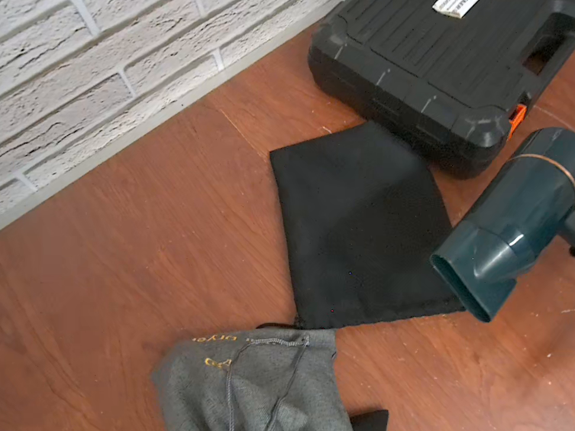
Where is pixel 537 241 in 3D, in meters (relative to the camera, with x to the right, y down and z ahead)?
(0.205, 0.020, 0.310)

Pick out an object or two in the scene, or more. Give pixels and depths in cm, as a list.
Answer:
- flat black pouch [355,227]: 49.1 cm
- dark teal hair dryer [514,215]: 31.0 cm
- closed black hard case [452,36]: 51.7 cm
- bulging grey drawstring pouch [250,417]: 27.1 cm

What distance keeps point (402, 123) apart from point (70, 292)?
0.458m

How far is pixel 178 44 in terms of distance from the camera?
0.607 metres

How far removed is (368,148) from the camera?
53.2 cm

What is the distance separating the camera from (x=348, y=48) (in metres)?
0.529

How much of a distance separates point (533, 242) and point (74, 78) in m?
0.550

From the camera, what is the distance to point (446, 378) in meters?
0.409

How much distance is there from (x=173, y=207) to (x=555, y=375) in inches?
19.57

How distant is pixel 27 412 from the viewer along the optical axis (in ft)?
1.454

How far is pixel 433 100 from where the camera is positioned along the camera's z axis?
0.481 meters

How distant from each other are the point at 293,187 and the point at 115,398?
0.311 metres

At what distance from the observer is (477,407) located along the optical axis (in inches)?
15.45

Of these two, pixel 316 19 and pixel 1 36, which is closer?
pixel 1 36

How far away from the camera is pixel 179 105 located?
2.055ft

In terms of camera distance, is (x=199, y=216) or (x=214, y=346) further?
(x=199, y=216)

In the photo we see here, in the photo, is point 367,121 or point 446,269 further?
point 367,121

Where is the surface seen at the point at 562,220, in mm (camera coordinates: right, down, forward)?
(231, 5, 318)
